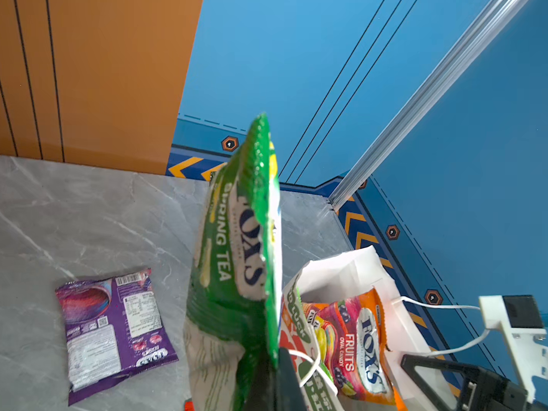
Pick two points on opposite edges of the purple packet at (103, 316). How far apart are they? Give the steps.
Actual size: about 14.8 cm
Opposite edges: (92, 280), (123, 380)
Apparent size = sqrt((123 - 92)^2 + (380 - 280)^2) = 105 px
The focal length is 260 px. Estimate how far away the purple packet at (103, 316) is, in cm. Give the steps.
Distance = focal length * actual size / apparent size = 260 * 14.8 / 105 = 36.6 cm
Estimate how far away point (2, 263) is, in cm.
39.1
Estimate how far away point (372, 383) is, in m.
0.294
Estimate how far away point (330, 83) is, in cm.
61.2
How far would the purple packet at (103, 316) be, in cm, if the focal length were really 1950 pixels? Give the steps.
Distance = focal length * actual size / apparent size = 1950 * 14.8 / 105 = 274.9 cm
